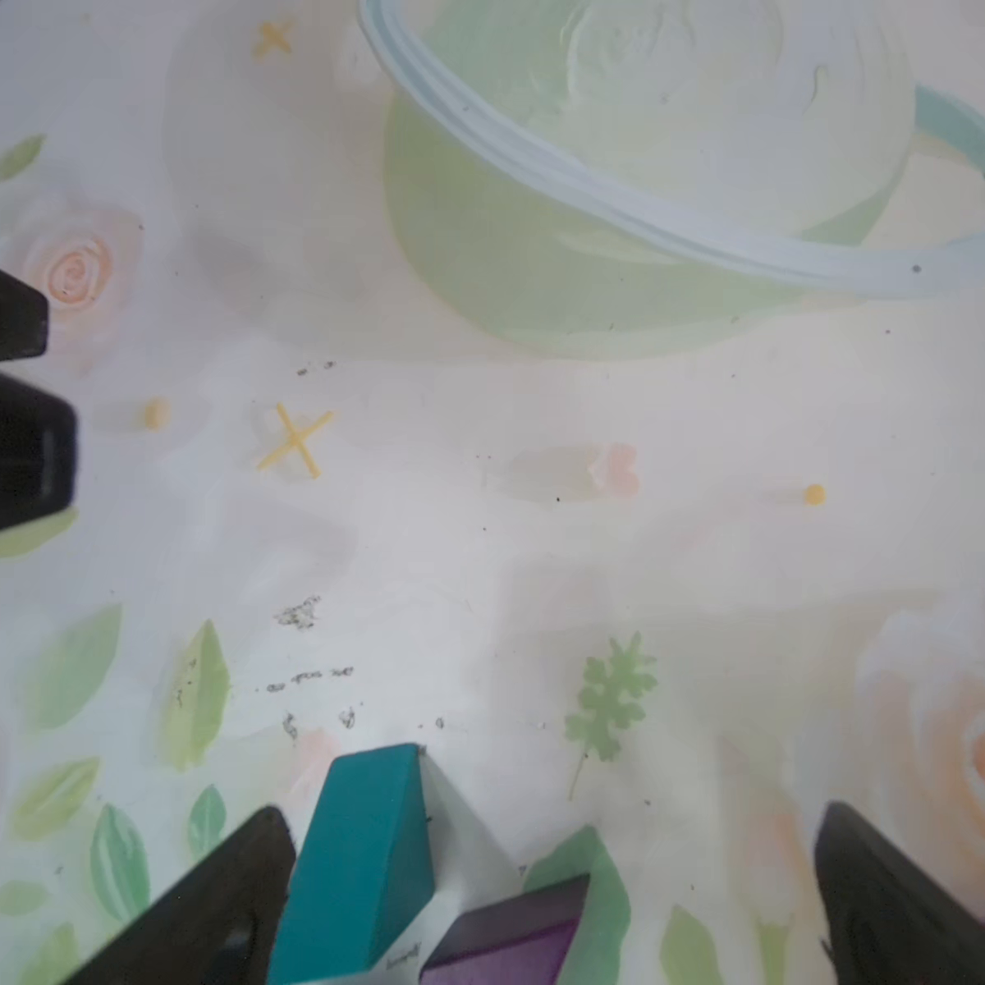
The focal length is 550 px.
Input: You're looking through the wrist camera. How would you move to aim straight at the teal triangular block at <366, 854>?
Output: 4.9 cm to the left and 5.1 cm down
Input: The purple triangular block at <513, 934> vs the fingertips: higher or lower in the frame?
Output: lower
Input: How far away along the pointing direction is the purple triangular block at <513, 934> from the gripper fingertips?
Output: 1.5 cm
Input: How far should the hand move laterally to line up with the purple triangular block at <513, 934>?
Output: 1.0 cm to the left
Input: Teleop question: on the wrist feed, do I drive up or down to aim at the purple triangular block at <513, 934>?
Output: down
